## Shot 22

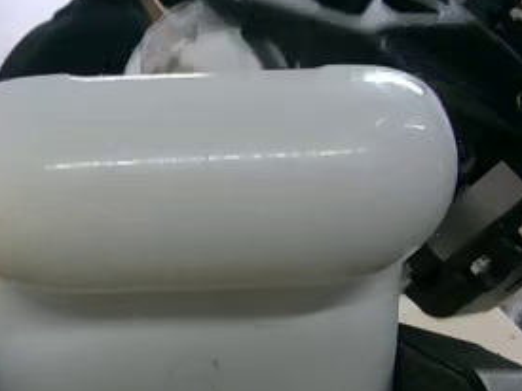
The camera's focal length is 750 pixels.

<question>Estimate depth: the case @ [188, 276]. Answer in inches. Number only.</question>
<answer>3.0</answer>
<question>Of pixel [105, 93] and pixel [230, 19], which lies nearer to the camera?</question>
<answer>pixel [105, 93]</answer>
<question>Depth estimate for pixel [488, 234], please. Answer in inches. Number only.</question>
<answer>5.5</answer>
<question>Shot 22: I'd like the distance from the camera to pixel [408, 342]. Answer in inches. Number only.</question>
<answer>3.6</answer>
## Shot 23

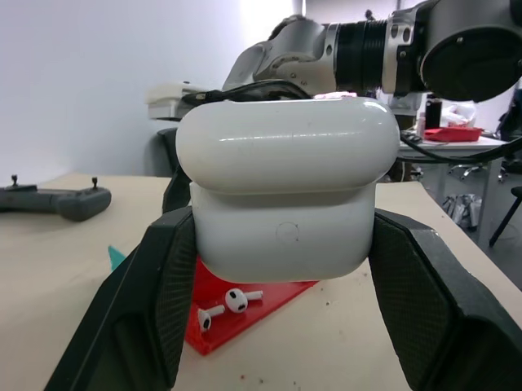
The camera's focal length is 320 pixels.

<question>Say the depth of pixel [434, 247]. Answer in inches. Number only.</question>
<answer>2.7</answer>
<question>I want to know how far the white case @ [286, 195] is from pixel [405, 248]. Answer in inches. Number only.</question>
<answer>1.2</answer>
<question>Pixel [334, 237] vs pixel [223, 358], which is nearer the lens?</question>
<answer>pixel [334, 237]</answer>
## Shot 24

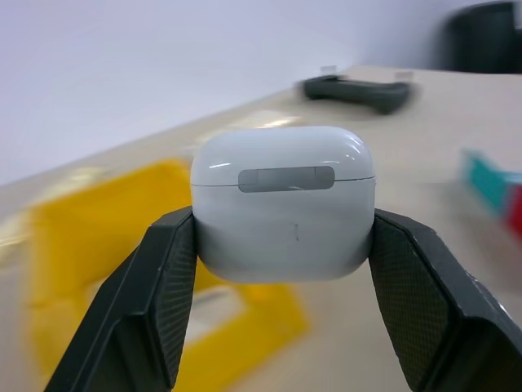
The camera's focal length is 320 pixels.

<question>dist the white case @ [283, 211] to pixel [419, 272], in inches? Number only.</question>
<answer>1.4</answer>
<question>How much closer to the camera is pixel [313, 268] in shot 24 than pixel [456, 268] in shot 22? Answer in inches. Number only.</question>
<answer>2.1</answer>
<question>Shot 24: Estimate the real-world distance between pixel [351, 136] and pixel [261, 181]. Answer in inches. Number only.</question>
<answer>1.1</answer>
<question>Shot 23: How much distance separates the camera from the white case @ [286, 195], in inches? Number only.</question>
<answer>3.3</answer>
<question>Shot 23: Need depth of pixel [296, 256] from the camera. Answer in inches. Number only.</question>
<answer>3.3</answer>
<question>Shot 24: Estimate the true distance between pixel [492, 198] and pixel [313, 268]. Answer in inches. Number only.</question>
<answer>11.1</answer>
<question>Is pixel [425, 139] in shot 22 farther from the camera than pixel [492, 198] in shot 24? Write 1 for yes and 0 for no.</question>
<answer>0</answer>
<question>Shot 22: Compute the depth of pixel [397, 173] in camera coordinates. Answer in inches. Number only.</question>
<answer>3.1</answer>
